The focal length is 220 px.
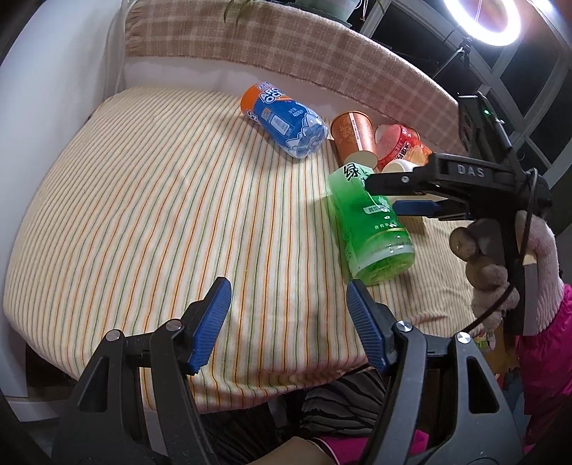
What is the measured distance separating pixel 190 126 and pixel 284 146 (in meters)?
0.148

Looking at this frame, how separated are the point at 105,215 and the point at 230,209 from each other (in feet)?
0.457

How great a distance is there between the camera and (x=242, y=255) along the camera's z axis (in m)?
0.196

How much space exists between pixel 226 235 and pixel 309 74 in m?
0.335

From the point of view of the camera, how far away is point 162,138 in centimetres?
25.2

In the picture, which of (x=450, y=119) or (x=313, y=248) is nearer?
(x=313, y=248)

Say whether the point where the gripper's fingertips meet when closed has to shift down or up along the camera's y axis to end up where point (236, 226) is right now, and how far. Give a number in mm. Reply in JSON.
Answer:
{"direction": "up", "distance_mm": 36}

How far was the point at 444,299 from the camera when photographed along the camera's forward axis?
0.781ft

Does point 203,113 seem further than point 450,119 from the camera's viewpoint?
No

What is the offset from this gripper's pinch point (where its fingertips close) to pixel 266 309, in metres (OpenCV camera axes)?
(-0.017, 0.032, 0.042)

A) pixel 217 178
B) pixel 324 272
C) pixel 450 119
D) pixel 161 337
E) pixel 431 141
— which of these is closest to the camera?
pixel 161 337

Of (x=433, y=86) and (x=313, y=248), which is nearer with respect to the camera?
(x=313, y=248)

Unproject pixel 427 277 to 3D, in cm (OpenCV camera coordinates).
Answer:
(19.3, 6.9, 25.4)

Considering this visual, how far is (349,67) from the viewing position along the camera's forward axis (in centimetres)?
31.5

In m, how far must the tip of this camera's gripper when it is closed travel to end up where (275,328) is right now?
0.058

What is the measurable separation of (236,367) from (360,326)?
10.1 centimetres

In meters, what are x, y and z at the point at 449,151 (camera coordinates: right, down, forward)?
(0.430, -0.203, 0.441)

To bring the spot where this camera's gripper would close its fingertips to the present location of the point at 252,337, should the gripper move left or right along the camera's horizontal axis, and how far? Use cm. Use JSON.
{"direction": "left", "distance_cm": 2.7}

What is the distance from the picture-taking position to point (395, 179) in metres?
0.156

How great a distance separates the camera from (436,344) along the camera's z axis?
6.5 cm

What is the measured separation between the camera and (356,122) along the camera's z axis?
0.296m

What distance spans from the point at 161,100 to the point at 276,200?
0.309 metres

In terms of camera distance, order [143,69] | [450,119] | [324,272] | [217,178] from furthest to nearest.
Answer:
[450,119]
[143,69]
[217,178]
[324,272]

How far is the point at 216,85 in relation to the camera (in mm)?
353

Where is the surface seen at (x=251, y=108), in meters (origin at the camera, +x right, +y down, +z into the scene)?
(-0.052, -0.174, 0.285)

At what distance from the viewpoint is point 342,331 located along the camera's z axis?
18.1 cm

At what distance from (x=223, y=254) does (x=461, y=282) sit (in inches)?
14.20
